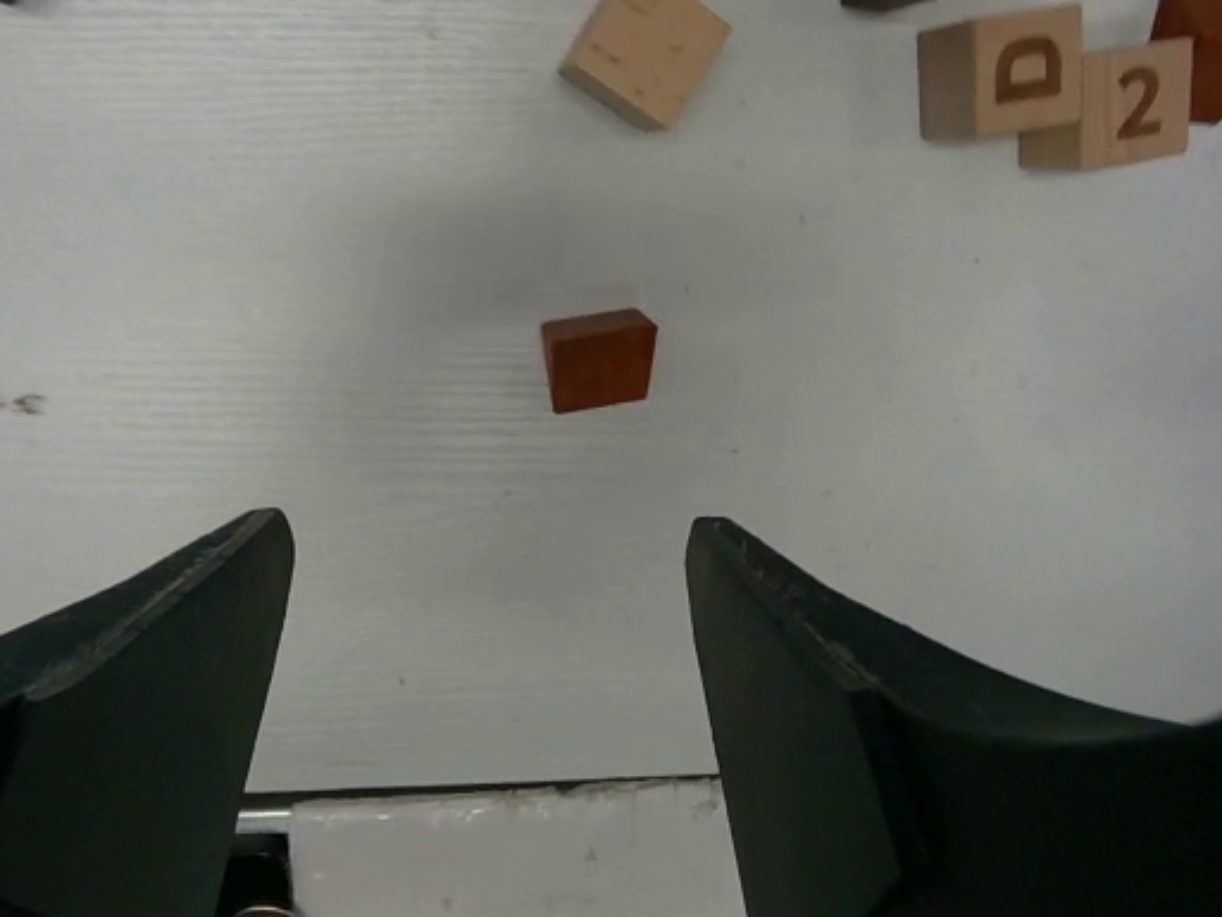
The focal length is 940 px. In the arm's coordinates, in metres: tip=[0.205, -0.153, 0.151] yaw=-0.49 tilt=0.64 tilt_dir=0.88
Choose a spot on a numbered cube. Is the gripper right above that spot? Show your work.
Numbered cube: at (999, 77)
Going straight down, the gripper lands at: (440, 371)
Gap right in the image ~ 0.143 m
Gap up in the image ~ 0.082 m
Image right, in the arm's axes = (cos(yaw), sin(yaw)) = (cos(-0.49), sin(-0.49)) = (0.882, -0.471)
Image up, in the arm's axes = (-sin(yaw), cos(yaw)) = (0.471, 0.882)
Move = gap right * image right + gap up * image up = 0.143 * (0.882, -0.471) + 0.082 * (0.471, 0.882) = (0.165, 0.005) m
New position = tip + move = (0.205, -0.153) + (0.165, 0.005) = (0.370, -0.148) m
Length of the move = sqrt(0.165**2 + 0.005**2) = 0.165 m
Lined up (within 0.02 m)? 0.165 >= 0.02, so no
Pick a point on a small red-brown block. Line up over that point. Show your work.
Small red-brown block: at (596, 353)
Going straight down, the gripper lands at: (440, 371)
Gap right in the image ~ 0.043 m
Gap up in the image ~ 0.009 m
Image right, in the arm's axes = (cos(yaw), sin(yaw)) = (cos(-0.49), sin(-0.49)) = (0.882, -0.471)
Image up, in the arm's axes = (-sin(yaw), cos(yaw)) = (0.471, 0.882)
Move = gap right * image right + gap up * image up = 0.043 * (0.882, -0.471) + 0.009 * (0.471, 0.882) = (0.042, -0.012) m
New position = tip + move = (0.205, -0.153) + (0.042, -0.012) = (0.247, -0.165) m
Length of the move = sqrt(0.042**2 + (-0.012)**2) = 0.044 m
Lined up already (within 0.02 m)? 0.044 >= 0.02, so no
